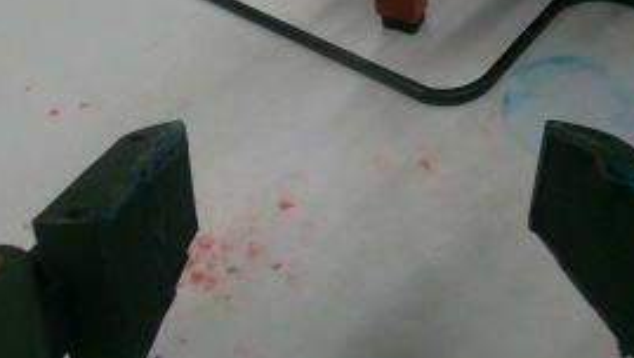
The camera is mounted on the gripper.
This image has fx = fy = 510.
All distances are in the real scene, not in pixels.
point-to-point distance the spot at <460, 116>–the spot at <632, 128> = 53 mm
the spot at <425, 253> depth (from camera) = 143 mm
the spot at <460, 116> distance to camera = 169 mm
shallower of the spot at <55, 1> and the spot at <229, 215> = the spot at <229, 215>
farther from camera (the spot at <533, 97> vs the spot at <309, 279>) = the spot at <533, 97>
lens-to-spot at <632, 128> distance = 155 mm
